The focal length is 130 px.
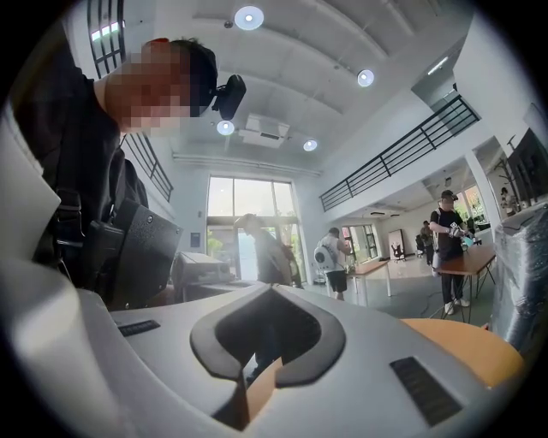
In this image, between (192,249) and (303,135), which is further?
(303,135)

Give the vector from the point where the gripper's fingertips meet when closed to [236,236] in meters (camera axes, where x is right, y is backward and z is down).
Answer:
(-1.426, -4.742, 0.729)

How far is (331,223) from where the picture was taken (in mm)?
6439

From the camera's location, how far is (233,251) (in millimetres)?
4641

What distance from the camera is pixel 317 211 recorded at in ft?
20.571

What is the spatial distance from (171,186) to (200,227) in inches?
74.06

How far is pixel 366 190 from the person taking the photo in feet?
13.603

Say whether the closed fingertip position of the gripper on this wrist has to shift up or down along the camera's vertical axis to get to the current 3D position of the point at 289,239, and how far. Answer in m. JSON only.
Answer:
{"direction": "down", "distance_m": 1.013}

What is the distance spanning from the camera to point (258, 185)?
5995 millimetres

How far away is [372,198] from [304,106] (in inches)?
168.69

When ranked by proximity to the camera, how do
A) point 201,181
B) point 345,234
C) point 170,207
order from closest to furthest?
1. point 170,207
2. point 201,181
3. point 345,234

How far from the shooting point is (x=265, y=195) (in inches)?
235.71

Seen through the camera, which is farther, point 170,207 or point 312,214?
point 312,214

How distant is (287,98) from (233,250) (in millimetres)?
5966

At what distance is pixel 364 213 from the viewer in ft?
17.294

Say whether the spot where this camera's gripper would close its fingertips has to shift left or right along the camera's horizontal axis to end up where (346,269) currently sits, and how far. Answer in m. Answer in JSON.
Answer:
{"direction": "right", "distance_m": 1.407}

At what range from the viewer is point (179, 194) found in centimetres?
415.0

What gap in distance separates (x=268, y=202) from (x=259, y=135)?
2876mm

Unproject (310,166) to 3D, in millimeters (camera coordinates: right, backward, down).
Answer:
(2030, -6761, -2781)

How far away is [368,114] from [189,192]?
24.988 feet

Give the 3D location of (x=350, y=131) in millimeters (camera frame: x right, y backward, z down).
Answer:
(3316, -4494, -3681)

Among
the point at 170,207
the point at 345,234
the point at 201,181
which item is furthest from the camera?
the point at 345,234

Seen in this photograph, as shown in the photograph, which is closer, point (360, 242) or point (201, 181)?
point (201, 181)

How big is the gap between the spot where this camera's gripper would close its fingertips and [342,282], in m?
2.785

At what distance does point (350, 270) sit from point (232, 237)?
4.025 m

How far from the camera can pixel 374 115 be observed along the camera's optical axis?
11.136 ft

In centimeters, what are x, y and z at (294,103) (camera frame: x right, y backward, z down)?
(78.9, -386.9, -423.6)
